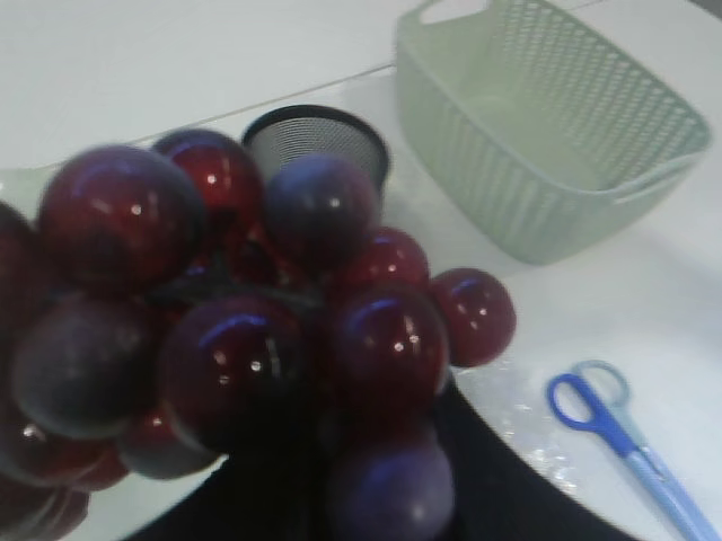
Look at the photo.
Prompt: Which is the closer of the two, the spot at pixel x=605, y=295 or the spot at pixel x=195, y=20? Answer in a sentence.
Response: The spot at pixel x=605, y=295 is closest.

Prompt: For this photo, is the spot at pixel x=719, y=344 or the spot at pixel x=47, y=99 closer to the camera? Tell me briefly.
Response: The spot at pixel x=719, y=344, it seems.

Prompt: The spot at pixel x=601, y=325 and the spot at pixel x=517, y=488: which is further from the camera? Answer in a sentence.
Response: The spot at pixel x=601, y=325 is the farther one.

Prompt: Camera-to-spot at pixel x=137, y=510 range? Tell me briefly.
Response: Roughly 279 mm.

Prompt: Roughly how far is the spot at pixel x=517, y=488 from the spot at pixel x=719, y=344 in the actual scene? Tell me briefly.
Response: Roughly 372 mm in a straight line.

